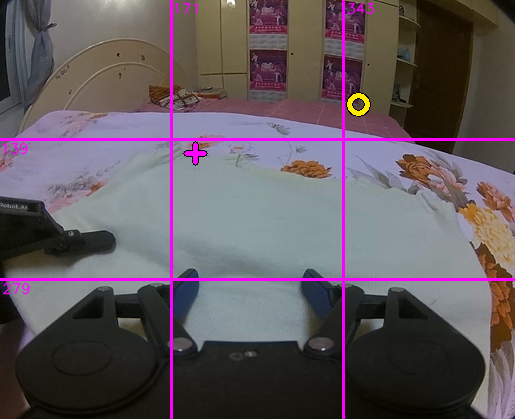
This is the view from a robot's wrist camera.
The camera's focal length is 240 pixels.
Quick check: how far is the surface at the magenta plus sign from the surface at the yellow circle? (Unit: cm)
Around 233 cm.
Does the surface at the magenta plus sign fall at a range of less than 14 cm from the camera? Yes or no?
No.
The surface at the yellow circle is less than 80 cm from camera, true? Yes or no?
No.
